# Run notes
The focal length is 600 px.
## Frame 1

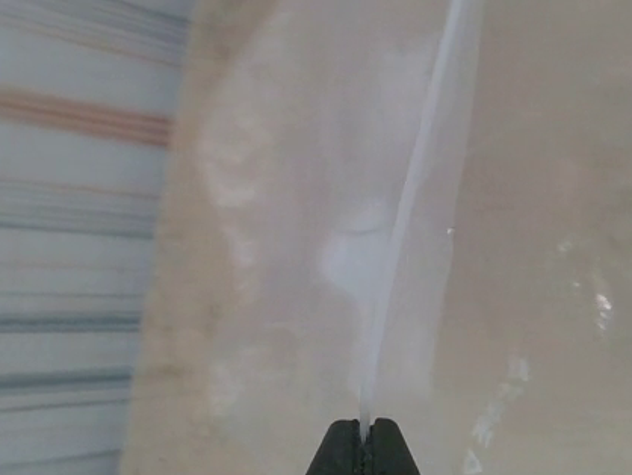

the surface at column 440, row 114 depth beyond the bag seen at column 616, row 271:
82 mm
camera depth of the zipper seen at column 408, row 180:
304 mm
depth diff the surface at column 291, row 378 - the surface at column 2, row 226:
-232 mm
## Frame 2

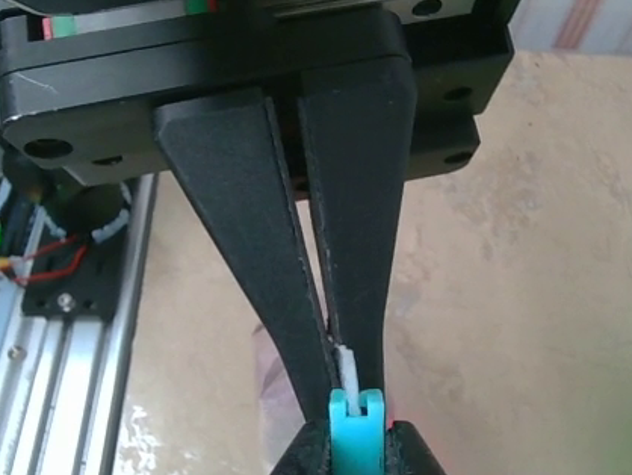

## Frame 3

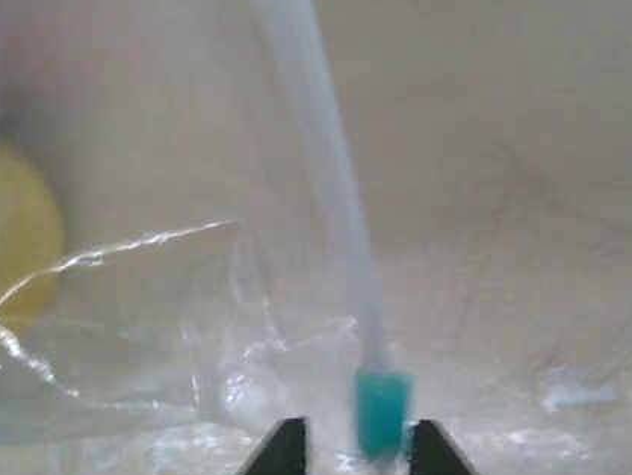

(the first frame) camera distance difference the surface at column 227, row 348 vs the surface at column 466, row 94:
193 mm
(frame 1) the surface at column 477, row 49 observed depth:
273 mm
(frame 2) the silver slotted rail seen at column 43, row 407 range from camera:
443 mm
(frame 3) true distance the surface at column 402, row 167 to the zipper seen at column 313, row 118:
31 mm
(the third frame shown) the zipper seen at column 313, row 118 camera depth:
181 mm
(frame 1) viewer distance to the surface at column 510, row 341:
244 mm
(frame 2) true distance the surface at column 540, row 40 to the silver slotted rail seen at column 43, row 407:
691 mm
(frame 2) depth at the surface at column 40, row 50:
104 mm
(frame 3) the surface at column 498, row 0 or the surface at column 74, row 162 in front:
the surface at column 498, row 0
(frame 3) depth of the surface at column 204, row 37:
189 mm
